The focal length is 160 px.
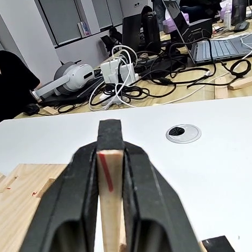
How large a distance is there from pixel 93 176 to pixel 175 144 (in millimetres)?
238

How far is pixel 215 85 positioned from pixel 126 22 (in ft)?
2.158

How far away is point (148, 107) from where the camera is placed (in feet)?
1.412

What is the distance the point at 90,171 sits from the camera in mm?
66

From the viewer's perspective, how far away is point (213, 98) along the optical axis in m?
0.403

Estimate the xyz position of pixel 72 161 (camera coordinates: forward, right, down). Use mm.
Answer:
(71, -24, 16)

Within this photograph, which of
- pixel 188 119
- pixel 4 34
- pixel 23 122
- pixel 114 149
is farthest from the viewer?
pixel 4 34

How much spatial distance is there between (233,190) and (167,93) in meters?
0.334

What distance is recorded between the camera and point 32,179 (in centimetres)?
25.7

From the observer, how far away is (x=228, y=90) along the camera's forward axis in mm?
412

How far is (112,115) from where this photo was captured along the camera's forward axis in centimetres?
44.1

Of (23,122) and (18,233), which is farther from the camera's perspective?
(23,122)

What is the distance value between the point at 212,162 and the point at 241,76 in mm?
329

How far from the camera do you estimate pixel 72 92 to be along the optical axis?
0.673 m

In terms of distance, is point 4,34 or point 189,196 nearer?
point 189,196

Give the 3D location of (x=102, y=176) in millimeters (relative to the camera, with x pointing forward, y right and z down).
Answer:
(79, -12, 25)

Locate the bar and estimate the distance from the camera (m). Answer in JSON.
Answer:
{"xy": [109, 182], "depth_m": 0.081}

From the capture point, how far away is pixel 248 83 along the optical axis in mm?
404
